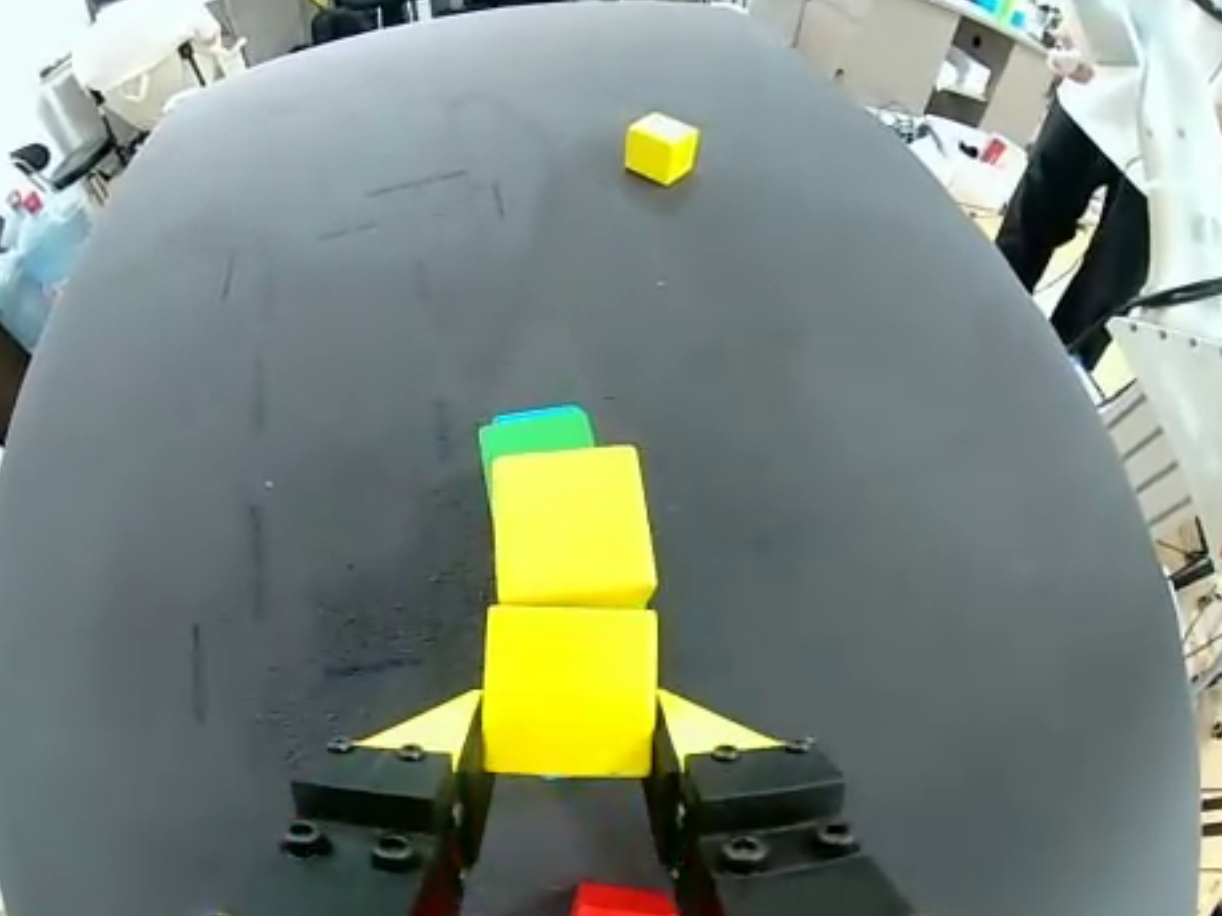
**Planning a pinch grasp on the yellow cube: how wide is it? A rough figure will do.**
3 centimetres

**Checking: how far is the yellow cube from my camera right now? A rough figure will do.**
10 centimetres

